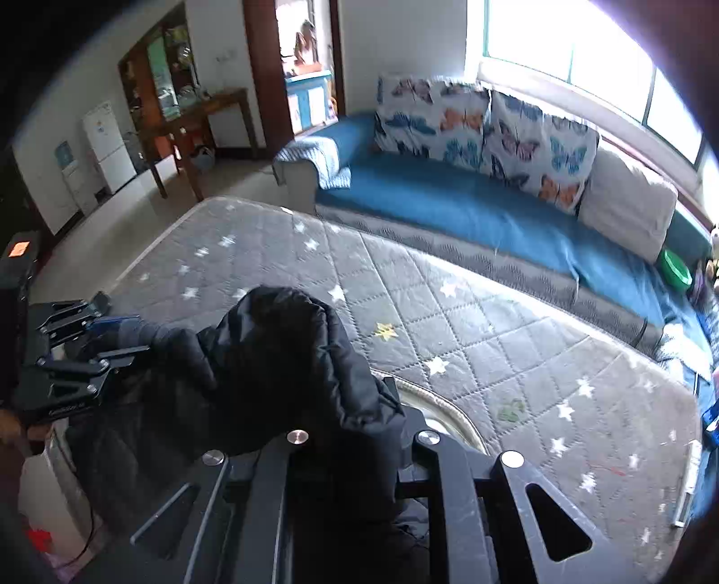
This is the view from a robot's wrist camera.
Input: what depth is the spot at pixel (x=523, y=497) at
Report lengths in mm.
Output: 47
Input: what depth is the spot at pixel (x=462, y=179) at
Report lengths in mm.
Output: 1335
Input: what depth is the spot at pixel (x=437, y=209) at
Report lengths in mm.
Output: 1132
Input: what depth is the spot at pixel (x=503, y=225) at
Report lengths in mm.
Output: 1078
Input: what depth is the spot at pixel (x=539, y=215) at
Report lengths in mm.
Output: 1149
